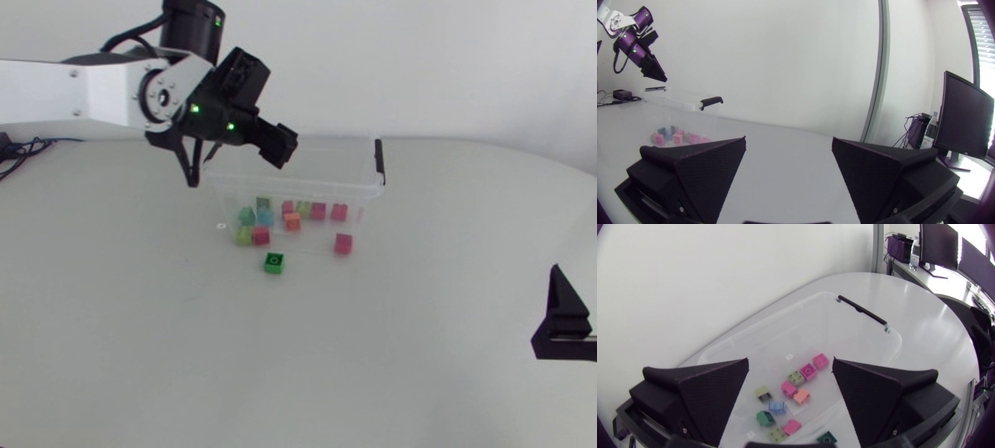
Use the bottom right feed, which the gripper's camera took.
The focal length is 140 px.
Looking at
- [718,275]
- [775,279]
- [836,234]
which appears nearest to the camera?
[718,275]

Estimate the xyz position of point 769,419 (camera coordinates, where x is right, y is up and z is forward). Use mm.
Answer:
(-42, -192, 241)

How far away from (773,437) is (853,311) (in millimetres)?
287

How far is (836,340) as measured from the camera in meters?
0.305

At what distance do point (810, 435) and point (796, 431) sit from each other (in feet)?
0.534

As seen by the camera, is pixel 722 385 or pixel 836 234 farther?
pixel 836 234

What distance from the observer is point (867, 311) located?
20.6 centimetres

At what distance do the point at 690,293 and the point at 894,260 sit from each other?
1426 millimetres

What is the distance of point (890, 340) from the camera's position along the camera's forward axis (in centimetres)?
18.1

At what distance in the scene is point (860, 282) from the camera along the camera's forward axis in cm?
63.9

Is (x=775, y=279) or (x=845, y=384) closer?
(x=845, y=384)

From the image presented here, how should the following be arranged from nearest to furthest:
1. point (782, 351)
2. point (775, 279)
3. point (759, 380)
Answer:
1. point (782, 351)
2. point (759, 380)
3. point (775, 279)

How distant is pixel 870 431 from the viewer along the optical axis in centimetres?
5.0

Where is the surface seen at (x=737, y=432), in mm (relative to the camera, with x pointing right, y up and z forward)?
(-121, -248, 240)

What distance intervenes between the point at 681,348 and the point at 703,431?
20.51 inches

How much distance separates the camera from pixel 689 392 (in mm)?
42

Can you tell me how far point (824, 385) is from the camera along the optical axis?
12.05 inches

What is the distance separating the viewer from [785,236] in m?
0.502

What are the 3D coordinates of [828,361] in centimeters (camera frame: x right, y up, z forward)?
(9.4, -8.9, 33.5)

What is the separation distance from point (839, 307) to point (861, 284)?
1.583 feet

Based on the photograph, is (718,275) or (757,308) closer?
(718,275)

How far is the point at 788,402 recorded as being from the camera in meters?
0.287

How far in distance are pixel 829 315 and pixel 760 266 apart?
14.01 inches
